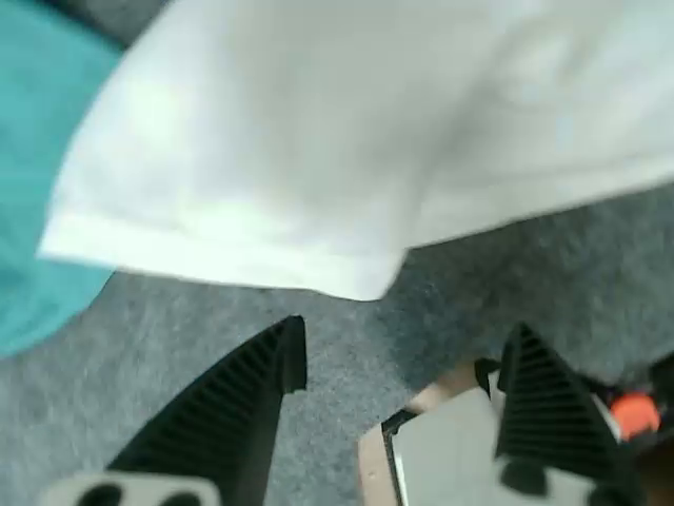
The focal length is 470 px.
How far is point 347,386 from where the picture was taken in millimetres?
221

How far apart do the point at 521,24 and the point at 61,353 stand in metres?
0.23

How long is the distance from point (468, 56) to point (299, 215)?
3.14 inches

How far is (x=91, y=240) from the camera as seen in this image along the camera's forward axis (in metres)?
0.19

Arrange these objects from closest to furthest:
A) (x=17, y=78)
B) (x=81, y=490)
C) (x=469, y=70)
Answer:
(x=81, y=490), (x=469, y=70), (x=17, y=78)

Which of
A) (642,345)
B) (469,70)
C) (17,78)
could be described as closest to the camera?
(469,70)

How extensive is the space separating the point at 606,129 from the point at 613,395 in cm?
12.1

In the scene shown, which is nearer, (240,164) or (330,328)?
(240,164)

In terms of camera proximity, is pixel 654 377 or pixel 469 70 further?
pixel 654 377

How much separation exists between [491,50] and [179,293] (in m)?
0.16

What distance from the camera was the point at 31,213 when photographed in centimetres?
20.0

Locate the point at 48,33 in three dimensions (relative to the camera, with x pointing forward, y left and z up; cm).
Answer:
(17.7, 10.7, 8.2)

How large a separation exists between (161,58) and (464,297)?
14.9 cm

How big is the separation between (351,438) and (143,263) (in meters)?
0.13

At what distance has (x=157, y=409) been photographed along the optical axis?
0.756ft

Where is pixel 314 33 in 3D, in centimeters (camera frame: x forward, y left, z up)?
(15.8, 0.7, 7.3)

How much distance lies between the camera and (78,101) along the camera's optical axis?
185 mm

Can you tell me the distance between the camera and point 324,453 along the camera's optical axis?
234 millimetres

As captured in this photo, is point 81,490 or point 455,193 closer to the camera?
point 81,490

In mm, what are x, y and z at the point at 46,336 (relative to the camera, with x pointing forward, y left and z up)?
(219, 132, -38)

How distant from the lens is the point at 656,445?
0.22 metres

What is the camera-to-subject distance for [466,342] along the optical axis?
211 millimetres

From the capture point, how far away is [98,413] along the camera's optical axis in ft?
0.76
